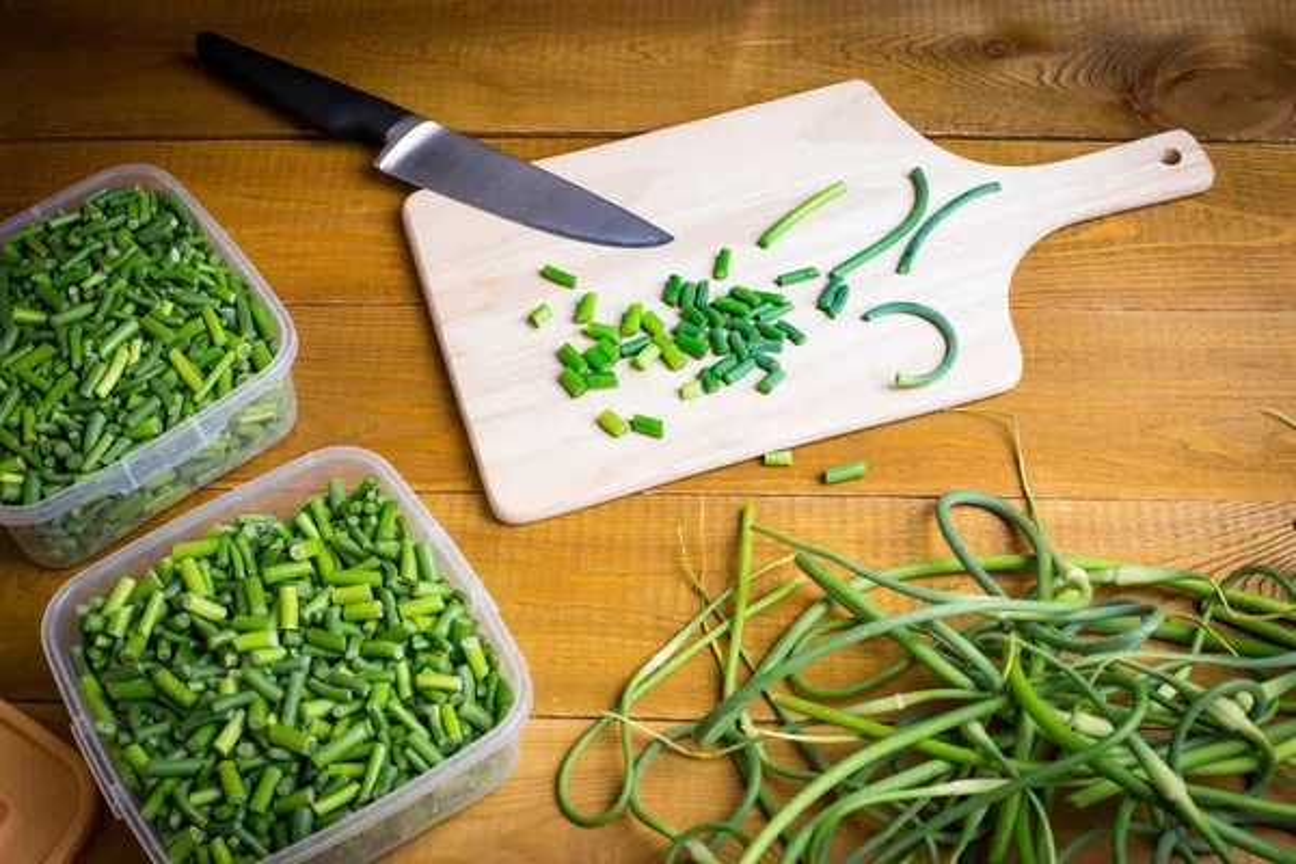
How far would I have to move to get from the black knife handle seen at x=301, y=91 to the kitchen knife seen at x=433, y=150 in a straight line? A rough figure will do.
10 cm.
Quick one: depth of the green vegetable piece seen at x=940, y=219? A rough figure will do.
132 cm.
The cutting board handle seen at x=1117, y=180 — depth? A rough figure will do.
135 cm.
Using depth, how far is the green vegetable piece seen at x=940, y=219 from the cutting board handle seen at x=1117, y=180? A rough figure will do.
11 cm.
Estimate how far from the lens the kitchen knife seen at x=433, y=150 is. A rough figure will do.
134 cm.
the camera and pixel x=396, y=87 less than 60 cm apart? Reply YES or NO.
NO.
